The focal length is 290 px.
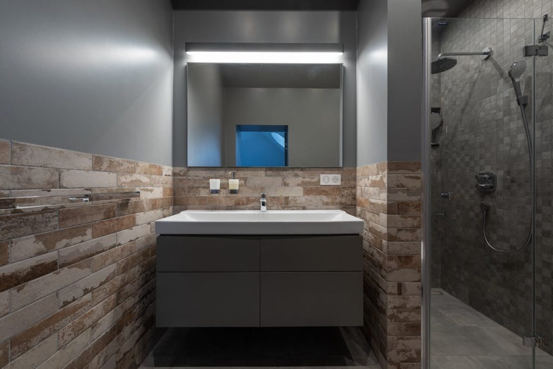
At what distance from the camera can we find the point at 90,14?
3.80 feet

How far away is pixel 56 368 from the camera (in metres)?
0.98

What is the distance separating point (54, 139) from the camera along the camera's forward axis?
983mm

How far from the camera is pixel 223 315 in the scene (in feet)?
4.86

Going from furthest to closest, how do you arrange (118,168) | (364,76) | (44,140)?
1. (364,76)
2. (118,168)
3. (44,140)

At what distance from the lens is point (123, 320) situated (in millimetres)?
1418

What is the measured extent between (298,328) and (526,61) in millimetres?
1996

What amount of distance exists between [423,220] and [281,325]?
35.7 inches

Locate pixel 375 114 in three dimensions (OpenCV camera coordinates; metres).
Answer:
(0.59, -0.42, 1.72)

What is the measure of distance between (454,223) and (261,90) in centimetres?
151

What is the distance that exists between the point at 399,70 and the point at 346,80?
644mm

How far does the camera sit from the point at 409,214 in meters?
1.51

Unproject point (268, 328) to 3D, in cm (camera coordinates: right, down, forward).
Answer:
(-6, 99, 197)

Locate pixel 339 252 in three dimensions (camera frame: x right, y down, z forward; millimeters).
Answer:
(328, 352, 1494)

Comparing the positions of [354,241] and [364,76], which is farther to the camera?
[364,76]

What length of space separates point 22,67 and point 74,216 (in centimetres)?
52

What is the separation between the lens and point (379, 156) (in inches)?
64.8

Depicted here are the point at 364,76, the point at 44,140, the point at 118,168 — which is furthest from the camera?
the point at 364,76

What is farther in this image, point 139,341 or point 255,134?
point 255,134

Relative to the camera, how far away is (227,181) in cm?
212

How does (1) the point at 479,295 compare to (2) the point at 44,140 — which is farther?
(1) the point at 479,295

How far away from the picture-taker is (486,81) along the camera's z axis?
1.38 m

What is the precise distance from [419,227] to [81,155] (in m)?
1.60
